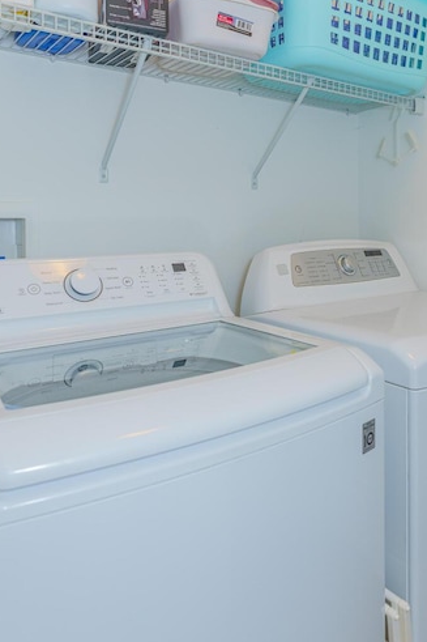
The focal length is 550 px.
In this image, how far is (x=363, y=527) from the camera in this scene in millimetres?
1052

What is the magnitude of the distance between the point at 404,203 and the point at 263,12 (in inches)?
38.3

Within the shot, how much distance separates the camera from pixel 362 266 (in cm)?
189

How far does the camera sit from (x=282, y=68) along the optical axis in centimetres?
155

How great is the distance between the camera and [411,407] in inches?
43.9

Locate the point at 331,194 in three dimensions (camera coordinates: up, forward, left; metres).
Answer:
(0.52, 2.16, -0.48)

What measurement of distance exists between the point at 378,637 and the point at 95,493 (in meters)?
0.70

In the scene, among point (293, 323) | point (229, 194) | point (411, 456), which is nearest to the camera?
point (411, 456)

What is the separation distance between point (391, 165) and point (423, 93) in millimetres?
301

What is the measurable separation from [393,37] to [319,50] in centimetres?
35

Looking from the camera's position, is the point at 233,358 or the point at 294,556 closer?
the point at 294,556

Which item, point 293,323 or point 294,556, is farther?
point 293,323

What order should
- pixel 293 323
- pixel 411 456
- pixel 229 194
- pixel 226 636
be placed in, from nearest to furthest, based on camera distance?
pixel 226 636, pixel 411 456, pixel 293 323, pixel 229 194

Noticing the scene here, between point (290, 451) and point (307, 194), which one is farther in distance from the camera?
point (307, 194)

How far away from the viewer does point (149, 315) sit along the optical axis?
1.45 meters

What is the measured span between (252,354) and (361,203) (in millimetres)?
1286

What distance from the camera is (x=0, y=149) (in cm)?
147

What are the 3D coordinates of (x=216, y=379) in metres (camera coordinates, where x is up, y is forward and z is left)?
(-0.09, 0.94, -0.01)

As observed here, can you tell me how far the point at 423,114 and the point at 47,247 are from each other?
1.39 m

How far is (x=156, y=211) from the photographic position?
1.73 m

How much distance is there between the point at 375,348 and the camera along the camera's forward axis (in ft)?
3.88

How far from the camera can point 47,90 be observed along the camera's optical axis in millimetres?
1514

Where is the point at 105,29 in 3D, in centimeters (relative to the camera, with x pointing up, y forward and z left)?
(68, 125, 25)
